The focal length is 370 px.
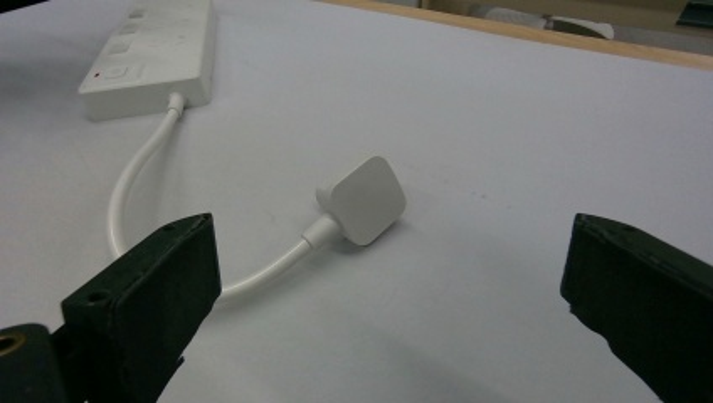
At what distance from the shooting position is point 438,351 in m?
0.145

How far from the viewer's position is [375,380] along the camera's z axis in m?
0.138

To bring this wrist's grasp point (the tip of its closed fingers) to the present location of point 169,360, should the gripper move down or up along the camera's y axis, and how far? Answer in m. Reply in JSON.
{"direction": "down", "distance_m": 0.025}

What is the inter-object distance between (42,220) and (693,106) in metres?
0.431

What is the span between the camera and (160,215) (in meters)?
0.203

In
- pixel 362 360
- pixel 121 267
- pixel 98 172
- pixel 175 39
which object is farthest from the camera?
pixel 175 39

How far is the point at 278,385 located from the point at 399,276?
69 millimetres

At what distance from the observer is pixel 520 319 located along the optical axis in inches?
6.03

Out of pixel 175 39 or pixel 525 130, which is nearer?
pixel 525 130

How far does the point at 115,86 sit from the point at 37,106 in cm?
9.0

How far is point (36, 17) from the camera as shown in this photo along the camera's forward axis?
0.453 metres

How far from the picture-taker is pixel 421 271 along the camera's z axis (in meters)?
0.172

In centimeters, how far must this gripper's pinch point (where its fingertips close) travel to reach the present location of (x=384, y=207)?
6.6

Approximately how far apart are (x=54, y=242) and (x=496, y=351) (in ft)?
0.733

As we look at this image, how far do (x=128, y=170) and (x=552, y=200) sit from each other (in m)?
0.231

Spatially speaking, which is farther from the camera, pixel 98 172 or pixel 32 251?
pixel 98 172

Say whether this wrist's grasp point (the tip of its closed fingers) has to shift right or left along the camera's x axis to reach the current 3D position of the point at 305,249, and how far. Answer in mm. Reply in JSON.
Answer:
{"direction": "left", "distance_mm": 32}

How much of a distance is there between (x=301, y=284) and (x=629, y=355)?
125 mm

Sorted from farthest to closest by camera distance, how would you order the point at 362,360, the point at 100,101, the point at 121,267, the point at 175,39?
the point at 175,39
the point at 100,101
the point at 362,360
the point at 121,267

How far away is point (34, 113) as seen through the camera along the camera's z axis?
28.8cm

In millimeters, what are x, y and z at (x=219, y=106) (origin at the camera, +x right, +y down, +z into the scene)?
(-107, -74, 285)

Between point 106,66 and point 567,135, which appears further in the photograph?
point 106,66

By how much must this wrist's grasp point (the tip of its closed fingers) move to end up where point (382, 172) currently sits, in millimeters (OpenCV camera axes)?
(4, -20, 62)

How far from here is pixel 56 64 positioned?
0.351m

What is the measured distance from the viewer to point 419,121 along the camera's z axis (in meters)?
0.261

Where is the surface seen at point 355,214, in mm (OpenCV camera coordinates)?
(0, 6, 170)

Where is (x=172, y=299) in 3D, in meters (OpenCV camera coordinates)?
(-0.037, 0.020, 0.074)
